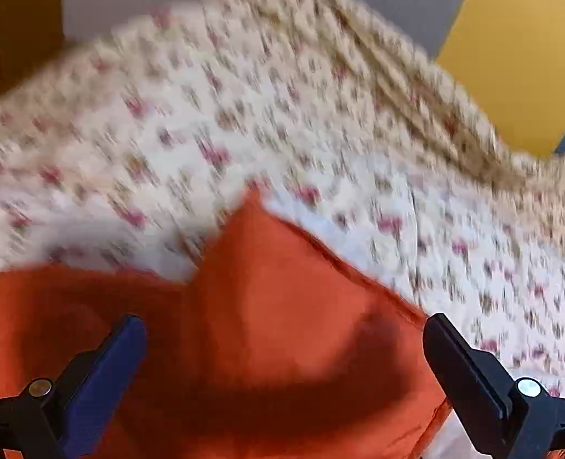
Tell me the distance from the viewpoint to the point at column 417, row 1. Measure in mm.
487 mm

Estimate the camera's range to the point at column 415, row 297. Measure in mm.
308 mm

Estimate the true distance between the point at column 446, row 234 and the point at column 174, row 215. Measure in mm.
293 mm

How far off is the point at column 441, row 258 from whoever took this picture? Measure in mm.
338 mm

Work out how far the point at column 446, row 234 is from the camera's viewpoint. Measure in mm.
360 mm

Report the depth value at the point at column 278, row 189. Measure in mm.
336 mm

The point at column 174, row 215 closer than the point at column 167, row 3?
Yes

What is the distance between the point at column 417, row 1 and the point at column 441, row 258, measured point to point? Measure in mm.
482 mm

